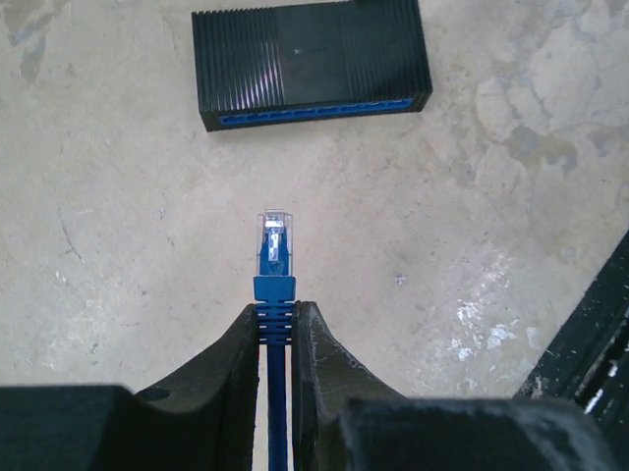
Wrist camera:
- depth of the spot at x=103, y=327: 250 millimetres
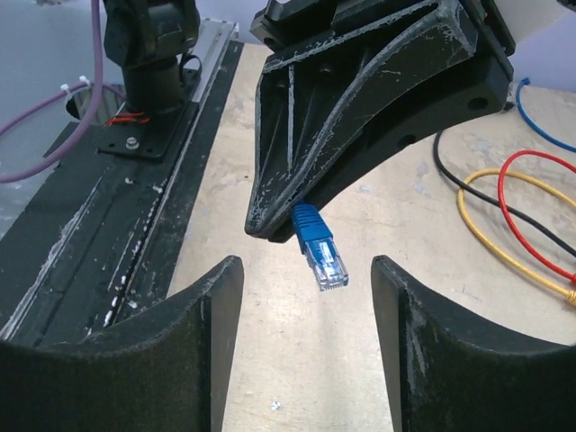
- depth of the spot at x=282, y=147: 178 millimetres
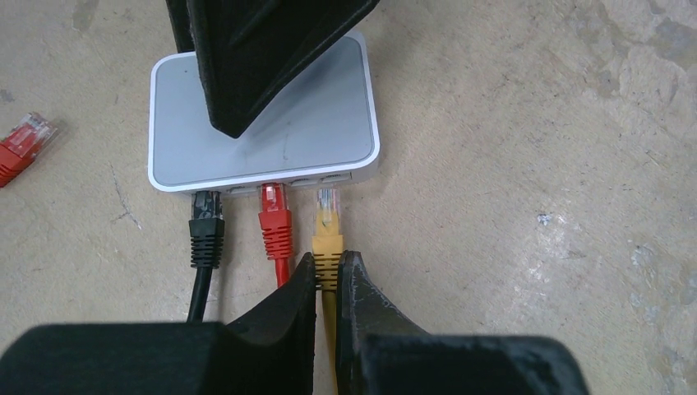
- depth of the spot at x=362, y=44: 165 millimetres
